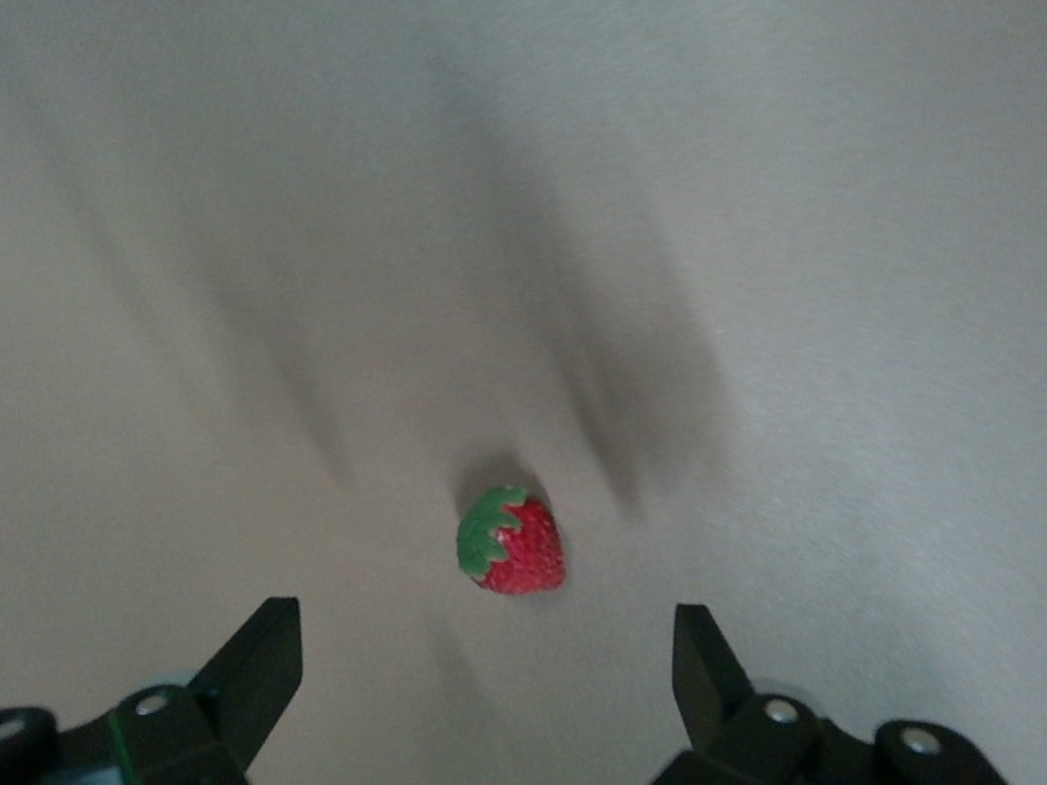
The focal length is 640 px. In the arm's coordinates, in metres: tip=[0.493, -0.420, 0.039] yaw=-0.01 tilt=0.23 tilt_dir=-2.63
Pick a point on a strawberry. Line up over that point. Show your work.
Strawberry: pixel (511, 551)
Going straight down, the gripper lands at: (508, 597)
Offset right in the image ≈ 0.001 m
Offset up in the image ≈ 0.014 m
Image right, in the arm's axes = (cos(yaw), sin(yaw)) = (cos(-0.01), sin(-0.01)) = (1.000, -0.010)
Image up, in the arm's axes = (-sin(yaw), cos(yaw)) = (0.010, 1.000)
Move = offset right · image right + offset up · image up = 0.001 · (1.000, -0.010) + 0.014 · (0.010, 1.000) = (0.001, 0.014) m
New position = tip + move = (0.493, -0.420) + (0.001, 0.014) = (0.494, -0.406) m
Distance to move = √(0.001² + 0.014²) = 0.014 m
Lined up before moving (within 0.02 m)? 0.014 < 0.02, so yes
